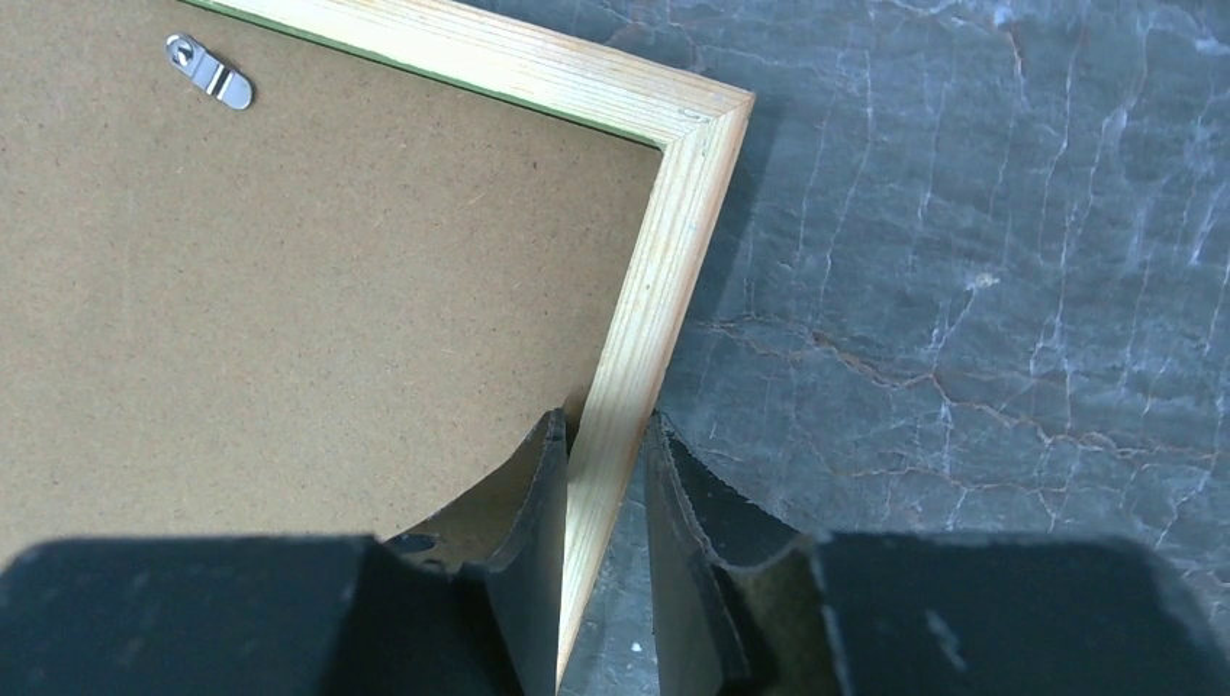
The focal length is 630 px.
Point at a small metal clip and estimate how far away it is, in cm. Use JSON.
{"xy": [215, 79], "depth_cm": 14.7}
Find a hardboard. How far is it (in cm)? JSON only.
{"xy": [314, 271], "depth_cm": 15.3}
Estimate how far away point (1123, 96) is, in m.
0.14
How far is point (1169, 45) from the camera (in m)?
0.14
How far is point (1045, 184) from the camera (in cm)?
14.3
